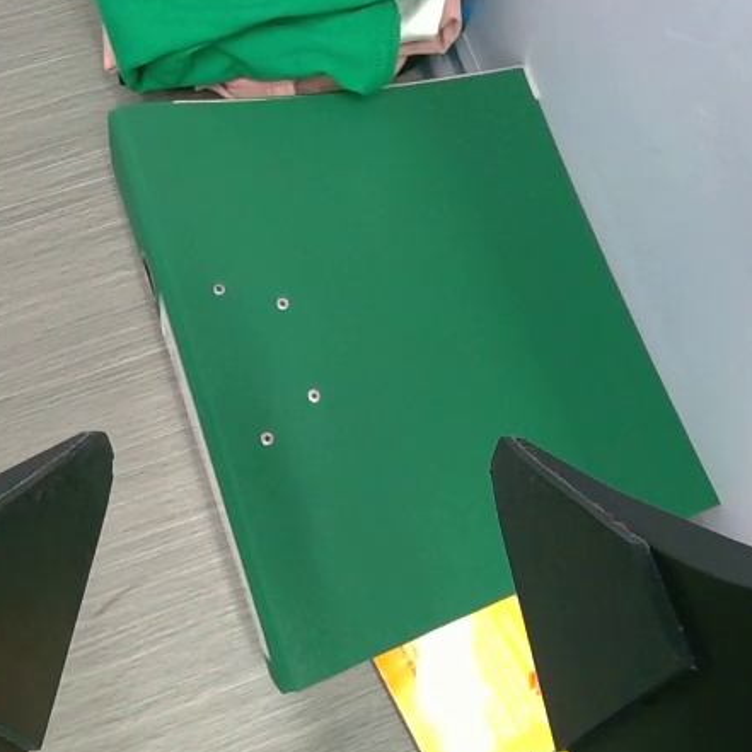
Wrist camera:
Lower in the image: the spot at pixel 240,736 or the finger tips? In the image, the spot at pixel 240,736 appears lower than the finger tips.
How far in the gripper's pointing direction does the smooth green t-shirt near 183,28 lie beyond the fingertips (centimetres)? Looks like 30.0 centimeters.
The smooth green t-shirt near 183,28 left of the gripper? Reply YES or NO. YES
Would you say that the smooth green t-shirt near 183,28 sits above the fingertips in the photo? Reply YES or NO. YES.
